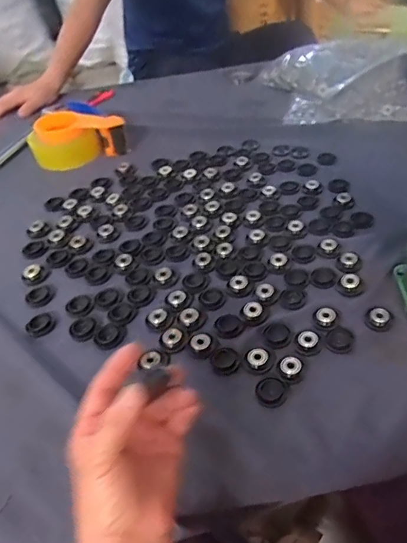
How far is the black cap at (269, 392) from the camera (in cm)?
45.4
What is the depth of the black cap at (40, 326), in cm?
52.6
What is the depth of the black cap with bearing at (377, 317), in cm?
51.0
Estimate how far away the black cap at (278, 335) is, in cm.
50.5
